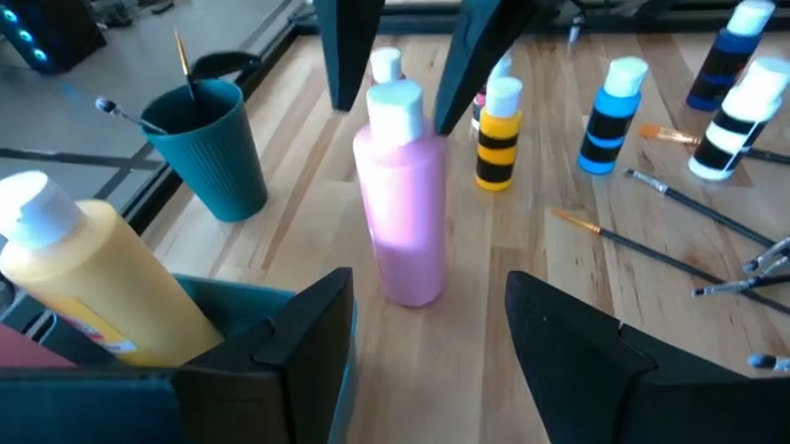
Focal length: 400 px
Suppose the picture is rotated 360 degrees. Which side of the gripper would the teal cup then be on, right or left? left
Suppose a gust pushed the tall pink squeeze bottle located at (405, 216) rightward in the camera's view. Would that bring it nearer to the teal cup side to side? no
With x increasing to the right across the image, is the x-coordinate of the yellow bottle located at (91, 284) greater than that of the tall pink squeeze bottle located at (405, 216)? no
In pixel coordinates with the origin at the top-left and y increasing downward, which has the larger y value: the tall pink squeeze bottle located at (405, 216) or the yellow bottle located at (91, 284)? the yellow bottle
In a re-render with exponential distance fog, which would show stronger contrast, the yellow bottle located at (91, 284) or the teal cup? the yellow bottle
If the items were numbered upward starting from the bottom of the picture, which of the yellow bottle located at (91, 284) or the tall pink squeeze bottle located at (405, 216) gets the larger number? the tall pink squeeze bottle
